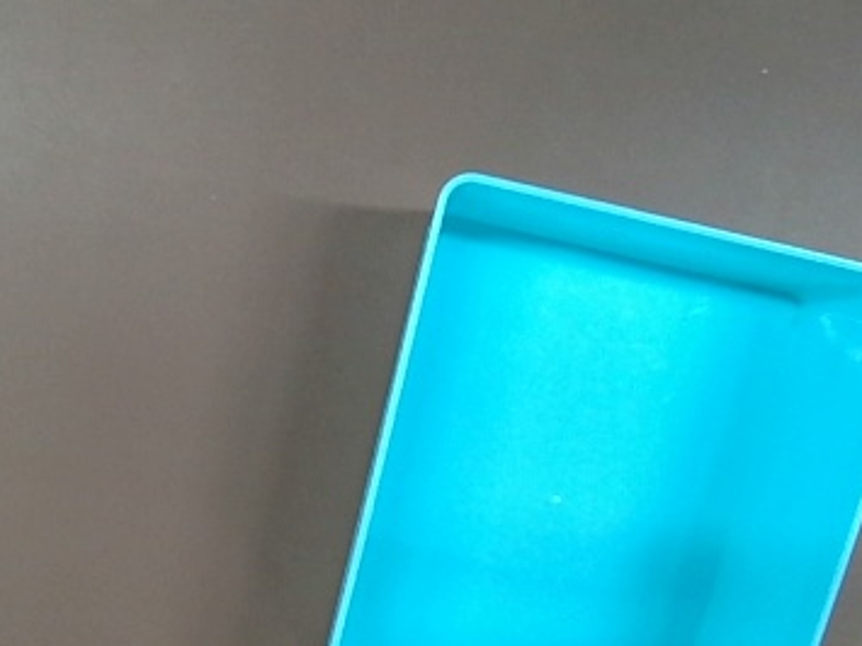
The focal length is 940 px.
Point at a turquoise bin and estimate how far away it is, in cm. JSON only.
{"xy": [639, 421], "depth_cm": 55.2}
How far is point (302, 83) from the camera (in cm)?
52.5
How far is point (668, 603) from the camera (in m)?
0.571
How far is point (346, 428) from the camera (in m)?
0.559
